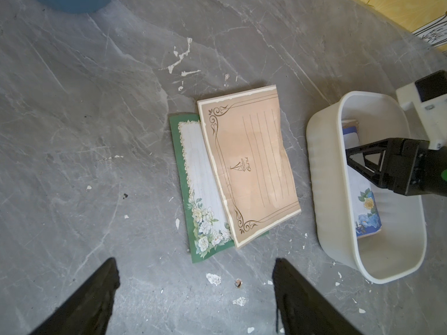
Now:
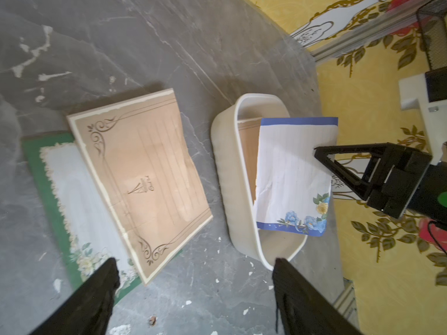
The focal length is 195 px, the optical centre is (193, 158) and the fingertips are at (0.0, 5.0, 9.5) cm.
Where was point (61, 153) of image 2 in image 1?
[190, 128]
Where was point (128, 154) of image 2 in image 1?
[234, 136]
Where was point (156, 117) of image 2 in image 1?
[259, 108]
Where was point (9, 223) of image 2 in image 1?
[156, 170]
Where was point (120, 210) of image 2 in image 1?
[223, 181]
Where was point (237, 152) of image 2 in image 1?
[338, 147]
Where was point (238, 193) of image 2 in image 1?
[333, 190]
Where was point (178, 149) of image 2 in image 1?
[274, 139]
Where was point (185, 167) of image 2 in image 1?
[279, 157]
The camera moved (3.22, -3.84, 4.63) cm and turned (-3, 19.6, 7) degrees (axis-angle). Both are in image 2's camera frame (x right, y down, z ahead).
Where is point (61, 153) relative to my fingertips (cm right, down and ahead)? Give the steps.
In image 1: (190, 128)
Lens distortion: small
Corrected for the turn = (190, 128) rotated by (3, -19.6, -7) degrees = (115, 120)
Parallax in x = 115 − 61 = 54 px
Pixels from centre = 115 − 193 = -78 px
Depth = (focal length × move right − pixels from centre × move ahead) ÷ parallax = (195 × 3.22 − (-78) × 4.63) ÷ 54 = (627.9 − (-361.14)) ÷ 54 = 989.04 ÷ 54 = 18.3 cm
Right of the camera = (x − centre x) × depth ÷ focal length = (61 − 193) × 18.3 ÷ 195 = -12.4 cm
Down from the camera = (y − centre y) × depth ÷ focal length = (153 − 158) × 18.3 ÷ 195 = -0.5 cm
Offset = (right, down, depth) − fingertips = (-12.4, -0.5, 18.3) − (0.0, 5.0, 9.5) = (-12.4, -5.5, 8.8) cm
Would the fingertips close on that exact spot? no
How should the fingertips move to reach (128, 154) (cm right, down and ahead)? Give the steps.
In image 1: (234, 136)
Lens distortion: small
Corrected for the turn = (234, 136) rotated by (3, -19.6, -7) degrees = (163, 125)
Parallax in x = 163 − 128 = 35 px
Pixels from centre = 163 − 193 = -30 px
Depth = (focal length × move right − pixels from centre × move ahead) ÷ parallax = (195 × 3.22 − (-30) × 4.63) ÷ 35 = (627.9 − (-138.9)) ÷ 35 = 766.8 ÷ 35 = 21.9 cm
Right of the camera = (x − centre x) × depth ÷ focal length = (128 − 193) × 21.9 ÷ 195 = -7.3 cm
Down from the camera = (y − centre y) × depth ÷ focal length = (154 − 158) × 21.9 ÷ 195 = -0.4 cm
Offset = (right, down, depth) − fingertips = (-7.3, -0.4, 21.9) − (0.0, 5.0, 9.5) = (-7.3, -5.4, 12.4) cm
Would the fingertips close on that exact spot? no
